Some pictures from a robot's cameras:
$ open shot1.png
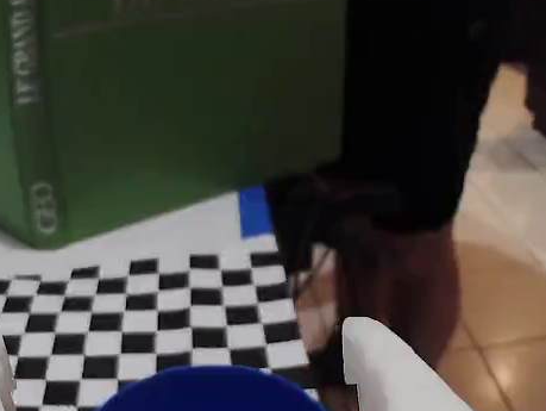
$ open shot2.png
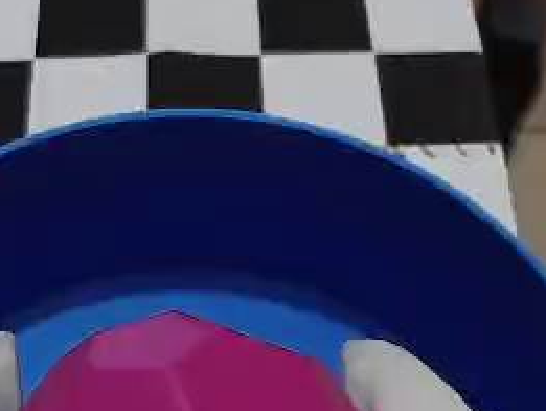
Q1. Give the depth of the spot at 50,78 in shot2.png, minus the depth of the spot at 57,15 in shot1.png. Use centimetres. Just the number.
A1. -18.0

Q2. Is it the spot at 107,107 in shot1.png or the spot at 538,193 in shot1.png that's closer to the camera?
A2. spot at 107,107 in shot1.png

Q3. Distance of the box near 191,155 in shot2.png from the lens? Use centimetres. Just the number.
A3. 14.9

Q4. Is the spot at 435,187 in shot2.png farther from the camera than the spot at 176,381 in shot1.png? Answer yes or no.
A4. no

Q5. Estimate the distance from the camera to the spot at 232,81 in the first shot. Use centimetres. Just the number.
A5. 48.3

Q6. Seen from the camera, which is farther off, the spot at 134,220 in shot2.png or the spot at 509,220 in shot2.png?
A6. spot at 509,220 in shot2.png

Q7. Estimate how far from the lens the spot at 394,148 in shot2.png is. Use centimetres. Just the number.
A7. 19.3

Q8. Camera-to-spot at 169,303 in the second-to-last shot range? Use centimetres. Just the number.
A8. 38.7

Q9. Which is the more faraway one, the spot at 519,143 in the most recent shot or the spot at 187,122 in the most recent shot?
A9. spot at 519,143 in the most recent shot

